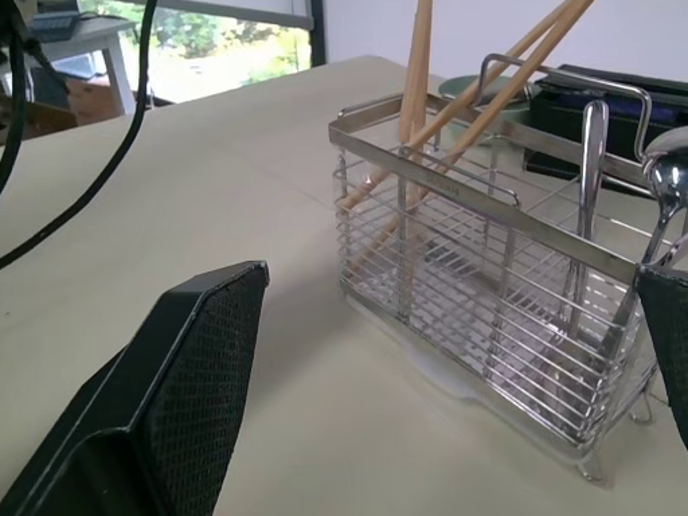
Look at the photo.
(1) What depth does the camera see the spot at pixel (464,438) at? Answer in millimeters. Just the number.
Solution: 306
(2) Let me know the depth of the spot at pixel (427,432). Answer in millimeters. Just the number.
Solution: 311
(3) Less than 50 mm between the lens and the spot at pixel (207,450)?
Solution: no
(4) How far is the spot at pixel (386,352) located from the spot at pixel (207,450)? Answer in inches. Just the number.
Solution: 11.7
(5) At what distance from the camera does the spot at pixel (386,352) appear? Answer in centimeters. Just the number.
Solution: 36.4
